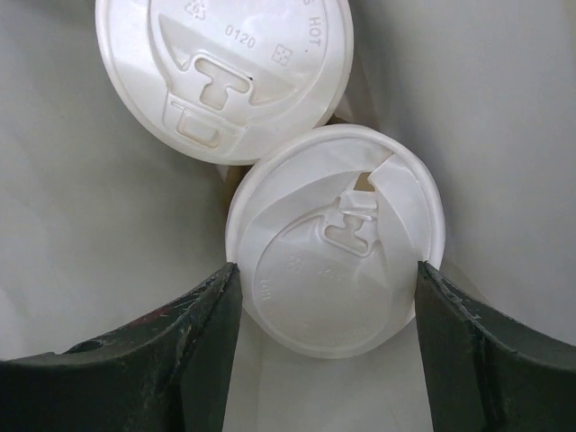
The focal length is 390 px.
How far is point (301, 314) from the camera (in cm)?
15.0
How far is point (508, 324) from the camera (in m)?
0.089
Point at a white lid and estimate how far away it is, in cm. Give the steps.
Pixel: (228, 69)
Endpoints: (112, 82), (346, 82)
Size in the image = 346 - 112 = 234 px
Actual size ~ 7.8 cm
Distance from the camera = focal length * actual size / size in the image = 390 * 7.8 / 234 = 13.0 cm
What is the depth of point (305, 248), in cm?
14.7
